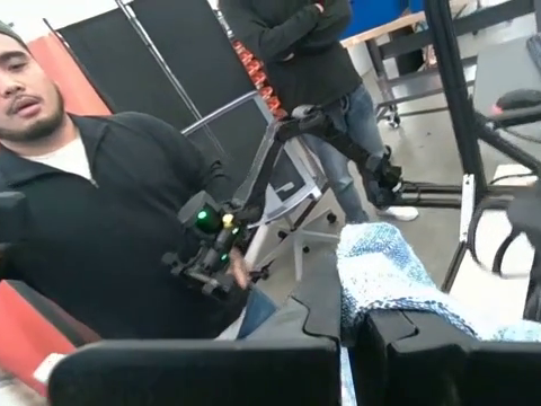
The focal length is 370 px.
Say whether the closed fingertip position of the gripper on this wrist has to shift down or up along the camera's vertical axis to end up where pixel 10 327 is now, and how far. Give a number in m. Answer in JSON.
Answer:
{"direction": "down", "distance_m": 0.501}

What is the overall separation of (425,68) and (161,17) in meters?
2.22

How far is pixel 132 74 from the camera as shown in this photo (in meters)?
2.12

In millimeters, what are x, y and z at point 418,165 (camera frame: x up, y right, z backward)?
(286, 1127, -2667)

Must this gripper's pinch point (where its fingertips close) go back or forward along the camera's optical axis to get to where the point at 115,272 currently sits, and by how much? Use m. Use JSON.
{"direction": "forward", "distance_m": 0.630}

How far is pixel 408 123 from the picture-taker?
326.0 centimetres

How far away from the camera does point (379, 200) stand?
3.350ft

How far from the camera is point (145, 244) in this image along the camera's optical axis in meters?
0.76

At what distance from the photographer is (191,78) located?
2.35 meters

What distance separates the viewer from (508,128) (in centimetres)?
101.7

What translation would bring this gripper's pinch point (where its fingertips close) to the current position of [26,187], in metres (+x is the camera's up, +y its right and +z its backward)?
(0.046, -0.449, -0.571)

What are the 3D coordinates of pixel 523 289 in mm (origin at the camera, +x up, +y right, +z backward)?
(-163, 476, -638)

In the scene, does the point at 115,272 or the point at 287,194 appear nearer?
the point at 115,272

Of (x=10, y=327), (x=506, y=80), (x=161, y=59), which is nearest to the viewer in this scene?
(x=506, y=80)

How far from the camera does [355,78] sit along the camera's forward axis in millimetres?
1730

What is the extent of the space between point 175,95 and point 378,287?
2410 millimetres

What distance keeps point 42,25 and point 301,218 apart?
1.90 metres

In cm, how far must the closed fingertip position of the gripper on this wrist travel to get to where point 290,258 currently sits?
237.4

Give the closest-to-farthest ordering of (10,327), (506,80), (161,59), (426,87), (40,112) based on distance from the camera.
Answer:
1. (40,112)
2. (506,80)
3. (10,327)
4. (161,59)
5. (426,87)

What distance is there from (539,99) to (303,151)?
1142 mm

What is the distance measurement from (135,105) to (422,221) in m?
1.77

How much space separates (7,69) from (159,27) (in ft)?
5.89

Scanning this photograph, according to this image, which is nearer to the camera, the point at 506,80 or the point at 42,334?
the point at 506,80

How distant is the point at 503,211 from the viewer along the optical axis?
802mm

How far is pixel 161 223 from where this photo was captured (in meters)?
0.78

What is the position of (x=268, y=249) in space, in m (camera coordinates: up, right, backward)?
(-0.339, -0.005, -2.642)
